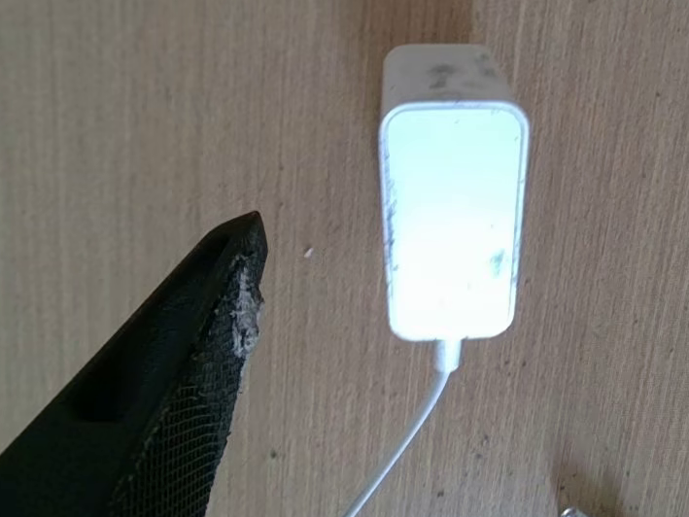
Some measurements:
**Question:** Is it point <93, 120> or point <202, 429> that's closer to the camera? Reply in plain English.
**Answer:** Between point <93, 120> and point <202, 429>, the one more in the foreground is point <202, 429>.

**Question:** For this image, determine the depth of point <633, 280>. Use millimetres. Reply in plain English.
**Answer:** The camera sees point <633, 280> at a depth of 203 mm.

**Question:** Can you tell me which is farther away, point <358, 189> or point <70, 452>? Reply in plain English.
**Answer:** Comparing point <70, 452> and point <358, 189>, the more distant object is point <358, 189>.

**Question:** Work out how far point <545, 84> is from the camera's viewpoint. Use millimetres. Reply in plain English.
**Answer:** Point <545, 84> appears at a camera distance of 195 mm.

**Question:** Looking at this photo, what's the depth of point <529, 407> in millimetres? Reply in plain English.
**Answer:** Point <529, 407> lies at roughly 216 mm from the camera.

